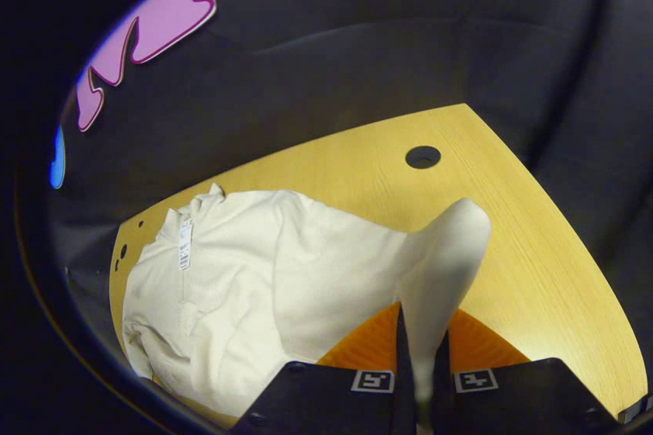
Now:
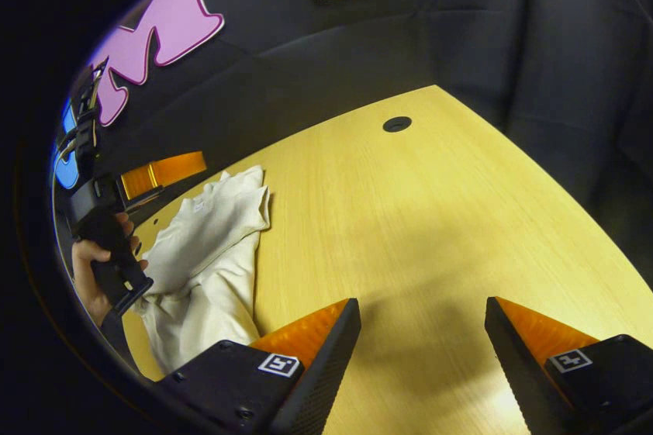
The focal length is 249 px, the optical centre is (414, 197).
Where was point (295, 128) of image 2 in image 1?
[297, 139]
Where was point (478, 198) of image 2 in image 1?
[515, 278]
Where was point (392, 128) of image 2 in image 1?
[417, 162]
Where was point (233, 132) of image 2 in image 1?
[225, 141]
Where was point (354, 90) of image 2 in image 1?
[373, 102]
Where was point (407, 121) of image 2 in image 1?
[435, 154]
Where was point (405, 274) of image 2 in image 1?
hidden
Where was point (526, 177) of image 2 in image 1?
[567, 255]
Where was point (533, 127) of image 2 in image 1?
[565, 166]
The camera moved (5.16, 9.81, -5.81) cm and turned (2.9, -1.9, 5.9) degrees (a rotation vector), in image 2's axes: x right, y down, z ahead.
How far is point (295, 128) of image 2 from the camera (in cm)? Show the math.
Match in image 1: (297, 139)
Lens distortion: too large to triangulate
Estimated depth ≈ 50.0 cm
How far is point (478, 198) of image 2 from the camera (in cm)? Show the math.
Match in image 1: (515, 278)
Lens distortion: too large to triangulate
Estimated depth ≈ 28.8 cm
